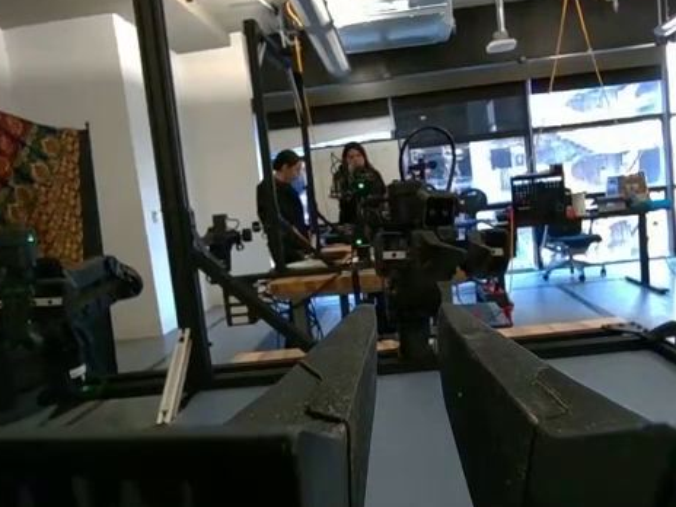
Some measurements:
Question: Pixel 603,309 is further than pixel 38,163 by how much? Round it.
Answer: The depth gap between pixel 38,163 and the farther pixel 603,309 is 0.4 m.

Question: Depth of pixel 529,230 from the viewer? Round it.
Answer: Seen from the camera, pixel 529,230 lies at a depth of 3.8 m.

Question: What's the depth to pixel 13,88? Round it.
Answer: The distance from the camera to pixel 13,88 is 3.7 m.

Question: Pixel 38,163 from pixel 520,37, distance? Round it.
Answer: From pixel 38,163 to pixel 520,37 it is 4.2 m.

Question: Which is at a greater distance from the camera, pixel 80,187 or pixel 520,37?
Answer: Comparing how far pixel 80,187 and pixel 520,37 are from the camera, the farther is pixel 520,37.

